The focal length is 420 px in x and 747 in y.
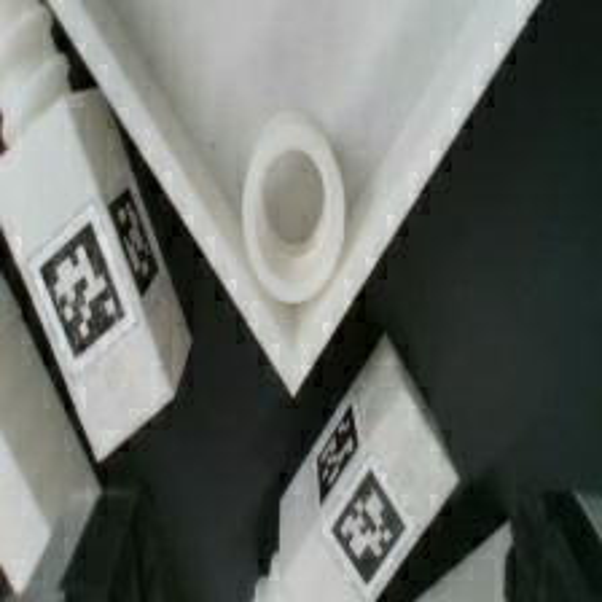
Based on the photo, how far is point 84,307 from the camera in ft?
0.475

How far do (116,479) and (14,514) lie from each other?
41 mm

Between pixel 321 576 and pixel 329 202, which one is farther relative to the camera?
pixel 321 576

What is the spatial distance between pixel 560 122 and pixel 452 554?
0.116m

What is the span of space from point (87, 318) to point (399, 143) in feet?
0.382

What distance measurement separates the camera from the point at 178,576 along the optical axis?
195 mm

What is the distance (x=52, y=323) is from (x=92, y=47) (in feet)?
0.178

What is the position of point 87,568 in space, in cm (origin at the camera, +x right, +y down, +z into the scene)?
(-3.5, 2.4, 6.8)

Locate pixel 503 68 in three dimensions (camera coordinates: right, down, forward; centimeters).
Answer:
(7.5, -4.8, 16.1)

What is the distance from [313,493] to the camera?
6.68 inches

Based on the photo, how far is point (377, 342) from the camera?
179 mm

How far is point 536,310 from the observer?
17.9 cm

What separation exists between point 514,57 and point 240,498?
15.0cm

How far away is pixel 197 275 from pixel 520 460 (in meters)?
0.149

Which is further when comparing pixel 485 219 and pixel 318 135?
pixel 485 219

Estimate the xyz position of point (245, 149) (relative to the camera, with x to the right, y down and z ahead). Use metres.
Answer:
(-0.022, -0.031, 0.160)

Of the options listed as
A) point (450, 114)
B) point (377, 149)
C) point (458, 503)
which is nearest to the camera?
point (450, 114)

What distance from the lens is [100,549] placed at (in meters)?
0.070

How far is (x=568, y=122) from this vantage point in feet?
0.543

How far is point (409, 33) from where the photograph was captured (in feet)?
0.510

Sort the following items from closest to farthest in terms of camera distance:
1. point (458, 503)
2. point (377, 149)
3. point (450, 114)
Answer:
point (450, 114)
point (377, 149)
point (458, 503)

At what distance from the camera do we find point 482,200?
0.170 m

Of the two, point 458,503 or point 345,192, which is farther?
point 458,503
